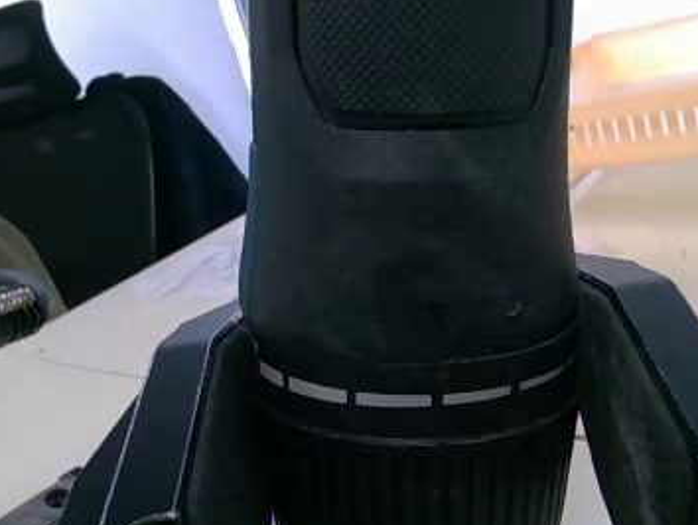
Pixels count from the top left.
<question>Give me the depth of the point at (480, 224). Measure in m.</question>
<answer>0.076 meters.</answer>
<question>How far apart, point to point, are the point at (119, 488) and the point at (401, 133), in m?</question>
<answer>0.041 meters.</answer>
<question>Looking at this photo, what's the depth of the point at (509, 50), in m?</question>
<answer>0.074 meters.</answer>
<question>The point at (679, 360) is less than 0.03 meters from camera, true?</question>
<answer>No.</answer>
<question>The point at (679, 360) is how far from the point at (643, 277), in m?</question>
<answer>0.018 meters.</answer>
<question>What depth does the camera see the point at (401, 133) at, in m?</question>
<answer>0.074 meters.</answer>
